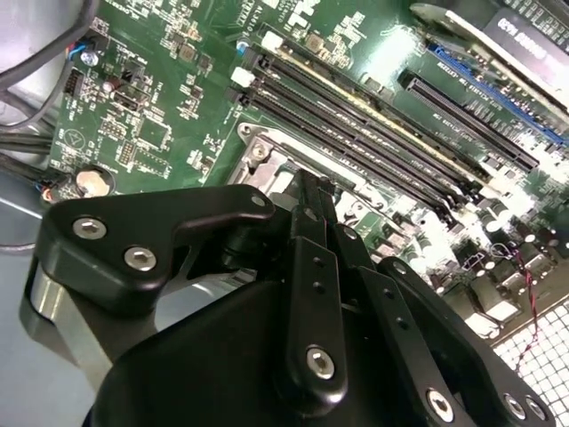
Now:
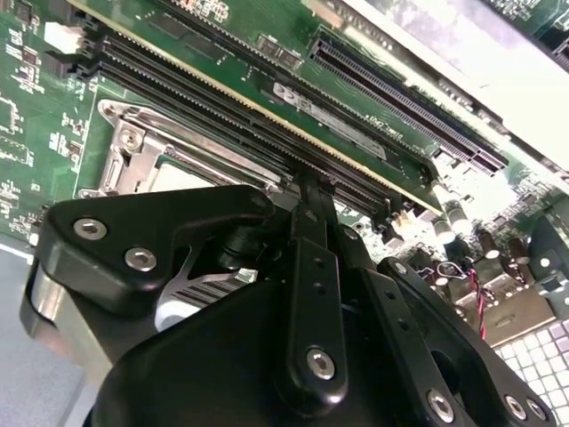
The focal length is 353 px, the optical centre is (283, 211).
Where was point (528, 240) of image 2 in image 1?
[553, 230]
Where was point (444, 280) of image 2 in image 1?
[492, 264]
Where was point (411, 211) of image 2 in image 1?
[469, 202]
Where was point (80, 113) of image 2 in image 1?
[220, 134]
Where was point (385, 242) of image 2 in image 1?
[450, 229]
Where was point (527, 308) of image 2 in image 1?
[562, 280]
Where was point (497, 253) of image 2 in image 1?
[533, 237]
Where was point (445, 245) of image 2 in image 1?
[492, 234]
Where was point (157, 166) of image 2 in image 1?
[276, 174]
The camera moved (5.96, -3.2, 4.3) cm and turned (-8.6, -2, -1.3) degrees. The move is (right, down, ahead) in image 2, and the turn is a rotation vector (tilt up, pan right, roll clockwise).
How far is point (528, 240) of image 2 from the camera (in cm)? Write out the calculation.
Same point in image 1: (553, 230)
Lens distortion: small
Corrected for the turn = (553, 230) rotated by (8.6, 2, 1.3) degrees = (574, 183)
Shift in y = 183 − 240 = -57 px
Pixels from centre = 183 − 211 = -28 px
Depth = (focal length × move down − pixels from centre × move ahead) ÷ shift = (353 × (-3.2) − (-28) × 4.3) ÷ (-57) = (-1129.6 − (-120.4)) ÷ (-57) = -1009.2 ÷ (-57) = 17.7 cm
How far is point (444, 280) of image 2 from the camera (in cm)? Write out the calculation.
Same point in image 1: (492, 264)
Lens distortion: small
Corrected for the turn = (492, 264) rotated by (8.6, 2, 1.3) degrees = (506, 216)
Shift in y = 216 − 280 = -64 px
Pixels from centre = 216 − 211 = 5 px
Depth = (focal length × move down − pixels from centre × move ahead) ÷ shift = (353 × (-3.2) − 5 × 4.3) ÷ (-64) = (-1129.6 − 21.5) ÷ (-64) = -1151.1 ÷ (-64) = 18.0 cm
